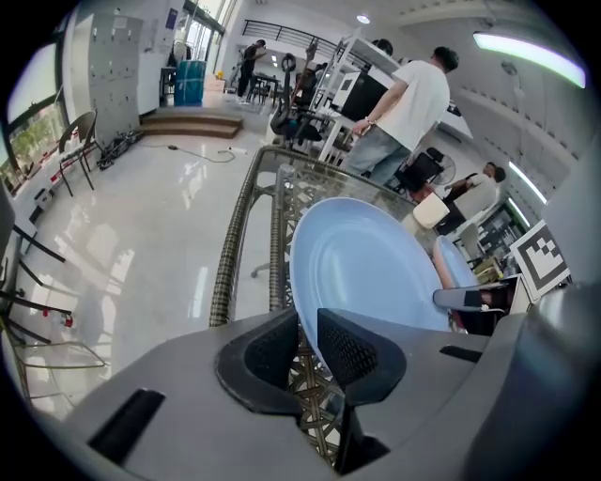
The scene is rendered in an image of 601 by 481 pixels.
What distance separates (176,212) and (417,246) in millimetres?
1254

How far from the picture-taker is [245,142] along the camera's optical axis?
165.5 cm

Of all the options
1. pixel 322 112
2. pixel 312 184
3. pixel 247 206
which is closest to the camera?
pixel 247 206

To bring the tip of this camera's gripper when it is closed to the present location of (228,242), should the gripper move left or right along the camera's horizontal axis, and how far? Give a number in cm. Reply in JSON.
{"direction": "left", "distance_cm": 8.4}

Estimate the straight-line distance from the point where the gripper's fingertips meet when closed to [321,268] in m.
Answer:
0.04

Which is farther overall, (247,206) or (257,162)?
(257,162)

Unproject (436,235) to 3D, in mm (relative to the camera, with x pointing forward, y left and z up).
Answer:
(405, -471, 15)

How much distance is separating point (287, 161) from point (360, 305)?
302mm

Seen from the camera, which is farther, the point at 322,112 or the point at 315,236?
the point at 322,112

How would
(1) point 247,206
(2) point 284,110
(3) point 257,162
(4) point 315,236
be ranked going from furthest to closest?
1. (2) point 284,110
2. (3) point 257,162
3. (1) point 247,206
4. (4) point 315,236

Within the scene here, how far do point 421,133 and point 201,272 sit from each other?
164.3 cm

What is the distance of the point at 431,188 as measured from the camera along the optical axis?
81.57 inches

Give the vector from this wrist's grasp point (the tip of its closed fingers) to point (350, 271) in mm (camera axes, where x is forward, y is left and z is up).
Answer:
(34, -40, 19)

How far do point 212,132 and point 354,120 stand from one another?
1.81m

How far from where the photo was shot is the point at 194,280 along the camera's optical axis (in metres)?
0.64

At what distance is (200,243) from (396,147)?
4.727ft

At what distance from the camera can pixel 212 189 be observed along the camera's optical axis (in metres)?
1.02

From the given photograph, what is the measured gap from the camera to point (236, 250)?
0.433 feet

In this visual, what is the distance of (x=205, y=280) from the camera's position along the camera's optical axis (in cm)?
66.8

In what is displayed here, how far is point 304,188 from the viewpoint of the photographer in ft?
0.86

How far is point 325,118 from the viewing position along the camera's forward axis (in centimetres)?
128.8

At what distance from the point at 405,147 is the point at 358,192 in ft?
2.93

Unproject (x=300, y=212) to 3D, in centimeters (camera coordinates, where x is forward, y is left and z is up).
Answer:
(21.8, 0.6, 4.1)

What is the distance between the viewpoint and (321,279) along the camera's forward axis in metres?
0.13

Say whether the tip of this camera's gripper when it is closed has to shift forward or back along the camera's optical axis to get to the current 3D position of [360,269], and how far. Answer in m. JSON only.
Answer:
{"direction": "forward", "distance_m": 0.038}

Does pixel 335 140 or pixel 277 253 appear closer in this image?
pixel 277 253

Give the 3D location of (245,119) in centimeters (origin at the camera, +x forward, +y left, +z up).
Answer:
(188.6, 101.0, 203.1)
